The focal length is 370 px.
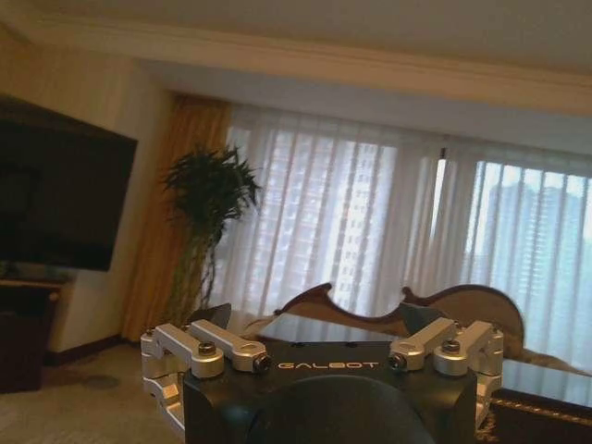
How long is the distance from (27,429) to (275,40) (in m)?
2.609

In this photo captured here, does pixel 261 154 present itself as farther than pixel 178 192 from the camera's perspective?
Yes

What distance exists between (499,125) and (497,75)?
0.429 meters

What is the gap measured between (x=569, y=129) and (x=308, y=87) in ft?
5.965

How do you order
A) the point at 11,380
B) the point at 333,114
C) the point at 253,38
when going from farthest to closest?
the point at 333,114 → the point at 253,38 → the point at 11,380

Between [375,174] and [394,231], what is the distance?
536 millimetres

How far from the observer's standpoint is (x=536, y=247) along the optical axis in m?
3.067

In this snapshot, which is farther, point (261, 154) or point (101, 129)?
point (261, 154)

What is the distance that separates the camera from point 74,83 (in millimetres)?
2624

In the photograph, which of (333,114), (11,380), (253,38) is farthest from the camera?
(333,114)

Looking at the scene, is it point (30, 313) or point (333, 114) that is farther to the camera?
point (333, 114)

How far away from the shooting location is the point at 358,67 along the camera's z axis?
7.921 ft

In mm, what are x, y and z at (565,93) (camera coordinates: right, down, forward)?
(1671, -820, 2257)

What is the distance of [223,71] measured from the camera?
2566 mm

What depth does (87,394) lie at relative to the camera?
85.12 inches

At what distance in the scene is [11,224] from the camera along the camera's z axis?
204.0cm

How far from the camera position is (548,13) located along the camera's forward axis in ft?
5.862

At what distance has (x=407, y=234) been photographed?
10.382 ft

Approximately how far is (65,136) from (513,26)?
2621 mm

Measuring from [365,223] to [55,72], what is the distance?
2670 mm

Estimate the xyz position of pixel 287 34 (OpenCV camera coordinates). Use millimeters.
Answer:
(-70, -1260, 2397)

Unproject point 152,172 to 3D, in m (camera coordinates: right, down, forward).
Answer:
(-1.271, -0.462, 3.171)

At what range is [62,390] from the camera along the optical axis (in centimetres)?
214.6
